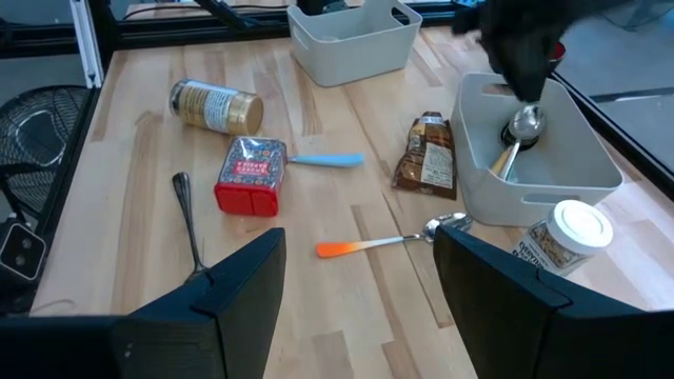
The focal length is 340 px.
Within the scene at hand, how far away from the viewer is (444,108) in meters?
0.532

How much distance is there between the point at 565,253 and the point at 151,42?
68.2cm

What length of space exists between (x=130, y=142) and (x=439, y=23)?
0.620 m

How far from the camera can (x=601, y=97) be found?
6.617 ft

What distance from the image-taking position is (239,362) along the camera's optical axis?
0.071 metres

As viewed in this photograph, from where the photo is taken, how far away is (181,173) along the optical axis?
417 millimetres

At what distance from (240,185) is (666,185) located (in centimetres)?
53.1

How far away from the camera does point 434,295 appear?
0.337 metres

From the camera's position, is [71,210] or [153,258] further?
[71,210]

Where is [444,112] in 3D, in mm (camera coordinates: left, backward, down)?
(-168, -526, -115)

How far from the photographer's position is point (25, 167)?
104.2 centimetres

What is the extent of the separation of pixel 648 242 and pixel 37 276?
2.107ft

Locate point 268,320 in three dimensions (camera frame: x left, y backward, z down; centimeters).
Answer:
(1.7, -8.8, 3.5)

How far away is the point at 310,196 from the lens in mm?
410

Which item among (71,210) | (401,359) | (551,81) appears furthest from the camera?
(551,81)

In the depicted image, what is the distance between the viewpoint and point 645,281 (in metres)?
0.357

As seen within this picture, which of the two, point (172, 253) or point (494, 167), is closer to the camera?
point (172, 253)

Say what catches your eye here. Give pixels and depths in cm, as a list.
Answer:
- brown snack packet [429, 156]: 44.5 cm
- white-lidded seasoning jar [557, 237]: 27.1 cm
